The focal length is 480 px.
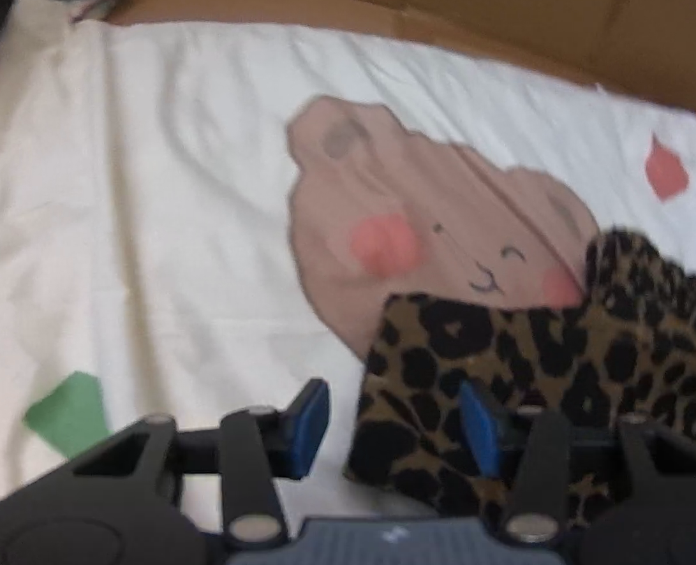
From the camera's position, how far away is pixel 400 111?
0.293 meters

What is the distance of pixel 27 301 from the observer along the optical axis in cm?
18.0

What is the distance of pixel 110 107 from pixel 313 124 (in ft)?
0.410

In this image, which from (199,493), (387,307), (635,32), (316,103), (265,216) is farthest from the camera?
(635,32)

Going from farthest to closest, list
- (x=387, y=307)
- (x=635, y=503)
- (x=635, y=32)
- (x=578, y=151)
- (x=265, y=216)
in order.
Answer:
(x=635, y=32)
(x=578, y=151)
(x=265, y=216)
(x=387, y=307)
(x=635, y=503)

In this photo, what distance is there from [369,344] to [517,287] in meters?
0.091

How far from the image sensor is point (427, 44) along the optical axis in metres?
0.400

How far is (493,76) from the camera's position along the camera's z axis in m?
0.351

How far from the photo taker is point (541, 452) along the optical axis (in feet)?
0.254

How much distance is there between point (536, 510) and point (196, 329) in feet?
0.551

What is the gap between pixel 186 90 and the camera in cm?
27.0

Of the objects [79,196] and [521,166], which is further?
[521,166]

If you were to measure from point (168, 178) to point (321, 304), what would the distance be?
0.105 metres

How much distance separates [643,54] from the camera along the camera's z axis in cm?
40.0

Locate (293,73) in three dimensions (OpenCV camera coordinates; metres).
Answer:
(-0.039, -0.140, 0.295)

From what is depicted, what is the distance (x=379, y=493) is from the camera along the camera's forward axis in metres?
0.180

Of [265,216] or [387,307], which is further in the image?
[265,216]

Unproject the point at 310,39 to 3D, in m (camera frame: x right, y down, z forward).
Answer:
(-0.031, -0.182, 0.322)

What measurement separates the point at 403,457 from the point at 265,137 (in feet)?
0.623

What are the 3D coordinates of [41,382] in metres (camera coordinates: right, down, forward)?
(-0.130, 0.042, 0.166)

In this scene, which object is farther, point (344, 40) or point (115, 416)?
point (344, 40)

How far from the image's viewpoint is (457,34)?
422 millimetres

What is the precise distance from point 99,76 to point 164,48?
0.199ft
